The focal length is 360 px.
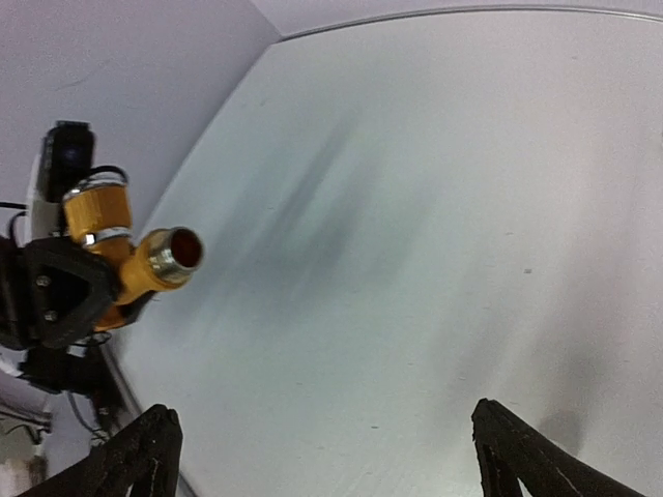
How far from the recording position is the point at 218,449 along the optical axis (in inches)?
12.70

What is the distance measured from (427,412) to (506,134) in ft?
0.84

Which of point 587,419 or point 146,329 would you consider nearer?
point 587,419

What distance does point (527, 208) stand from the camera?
0.26 meters

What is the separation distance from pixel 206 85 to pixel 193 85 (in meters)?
0.03

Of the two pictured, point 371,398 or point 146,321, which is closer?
point 371,398

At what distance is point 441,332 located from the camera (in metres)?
0.26

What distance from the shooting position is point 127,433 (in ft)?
0.24

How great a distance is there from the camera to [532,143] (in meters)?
0.28

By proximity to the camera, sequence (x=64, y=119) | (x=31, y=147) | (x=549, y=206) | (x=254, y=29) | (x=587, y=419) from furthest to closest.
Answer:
(x=254, y=29) → (x=64, y=119) → (x=31, y=147) → (x=549, y=206) → (x=587, y=419)

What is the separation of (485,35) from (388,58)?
0.461 ft

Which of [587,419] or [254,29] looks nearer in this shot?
[587,419]

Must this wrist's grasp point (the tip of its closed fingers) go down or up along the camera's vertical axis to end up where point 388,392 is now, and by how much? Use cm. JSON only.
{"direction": "down", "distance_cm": 6.0}

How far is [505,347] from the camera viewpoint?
0.737 feet

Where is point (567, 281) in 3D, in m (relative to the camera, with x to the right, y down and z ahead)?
(0.175, 0.023, 0.216)

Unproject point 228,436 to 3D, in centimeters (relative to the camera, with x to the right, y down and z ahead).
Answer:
(-9.8, 19.3, 32.4)

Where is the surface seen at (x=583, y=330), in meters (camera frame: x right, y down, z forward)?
(0.178, 0.056, 0.196)

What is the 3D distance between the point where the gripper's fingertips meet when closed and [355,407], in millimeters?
192

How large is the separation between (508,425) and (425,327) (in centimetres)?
19.2

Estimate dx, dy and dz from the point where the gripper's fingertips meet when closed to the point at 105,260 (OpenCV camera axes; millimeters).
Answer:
(-113, -46, 64)

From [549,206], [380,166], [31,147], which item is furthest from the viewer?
[31,147]

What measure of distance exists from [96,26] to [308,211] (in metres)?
0.56

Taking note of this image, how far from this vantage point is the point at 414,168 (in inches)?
13.38

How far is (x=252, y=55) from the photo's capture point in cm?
72.9

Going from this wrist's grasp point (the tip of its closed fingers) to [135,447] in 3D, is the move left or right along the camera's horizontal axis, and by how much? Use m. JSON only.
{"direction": "left", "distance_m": 0.050}

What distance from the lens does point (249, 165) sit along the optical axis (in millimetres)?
518

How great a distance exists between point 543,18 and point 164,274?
19.37 inches
